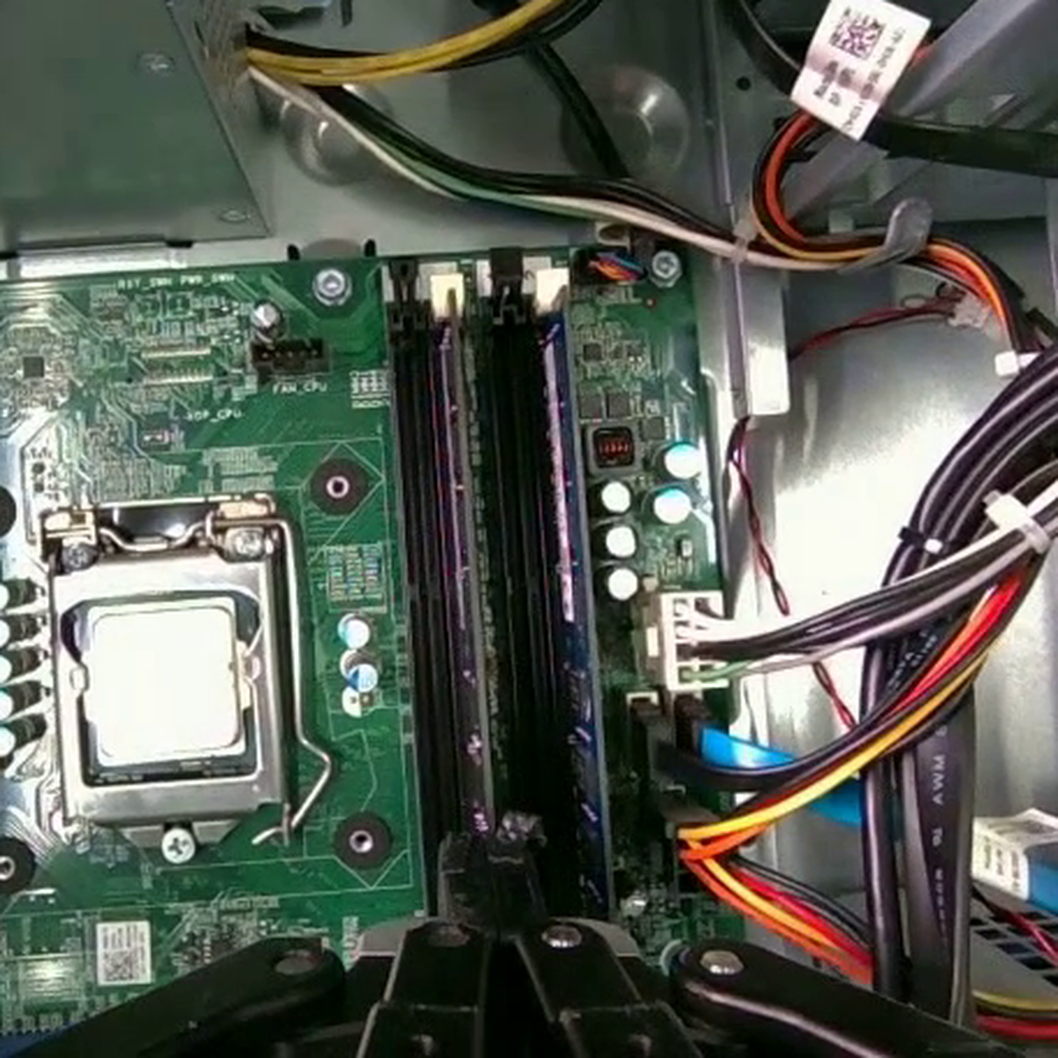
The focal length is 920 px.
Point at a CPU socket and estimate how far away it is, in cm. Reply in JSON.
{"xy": [179, 658], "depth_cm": 18.9}
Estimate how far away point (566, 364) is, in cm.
17.3
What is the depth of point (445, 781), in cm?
19.1
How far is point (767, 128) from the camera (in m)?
0.208
